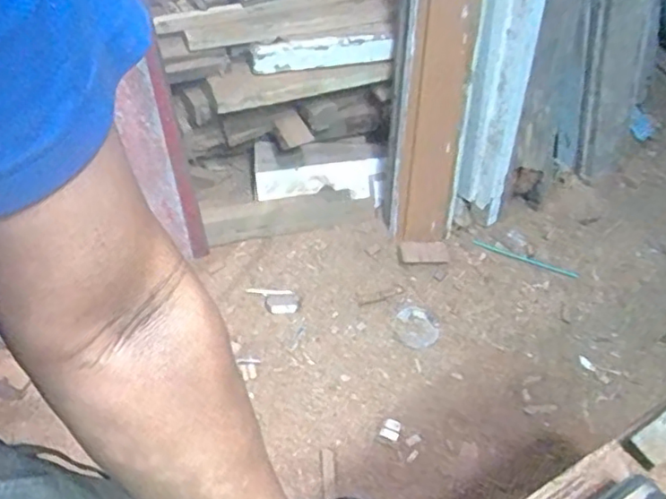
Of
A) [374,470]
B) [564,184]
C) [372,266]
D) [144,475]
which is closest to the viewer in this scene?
[144,475]

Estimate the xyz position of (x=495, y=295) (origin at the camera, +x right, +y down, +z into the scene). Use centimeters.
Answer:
(37.3, 10.4, 146.0)

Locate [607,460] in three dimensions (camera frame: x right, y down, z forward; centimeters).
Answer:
(27.4, 21.2, 64.6)

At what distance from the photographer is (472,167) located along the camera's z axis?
4.861 ft

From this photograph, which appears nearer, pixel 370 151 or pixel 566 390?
pixel 566 390

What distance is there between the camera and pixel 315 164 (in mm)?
1566

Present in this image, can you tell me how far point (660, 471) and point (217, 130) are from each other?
3.488 ft

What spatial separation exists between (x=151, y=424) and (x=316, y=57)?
1.130 metres

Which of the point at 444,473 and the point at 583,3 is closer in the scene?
the point at 444,473

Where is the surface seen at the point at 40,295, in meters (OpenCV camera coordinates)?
(-0.120, 0.019, 0.249)

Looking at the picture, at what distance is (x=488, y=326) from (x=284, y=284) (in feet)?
1.556

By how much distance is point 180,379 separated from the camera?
0.308 metres

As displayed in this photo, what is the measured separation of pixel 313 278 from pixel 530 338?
1.666 feet

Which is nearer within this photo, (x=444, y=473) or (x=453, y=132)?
(x=444, y=473)

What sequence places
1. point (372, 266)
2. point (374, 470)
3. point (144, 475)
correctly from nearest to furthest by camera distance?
point (144, 475) < point (374, 470) < point (372, 266)

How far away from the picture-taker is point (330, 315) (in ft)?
4.637

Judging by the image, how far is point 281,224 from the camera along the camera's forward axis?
1546 millimetres

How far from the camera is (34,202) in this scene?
0.226m

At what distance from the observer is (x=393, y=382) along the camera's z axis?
133.0 centimetres

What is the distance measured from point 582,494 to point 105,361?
0.513 m

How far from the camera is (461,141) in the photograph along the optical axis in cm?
144.3

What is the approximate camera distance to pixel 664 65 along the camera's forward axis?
2306 millimetres

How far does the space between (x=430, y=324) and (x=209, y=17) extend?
82.3 cm
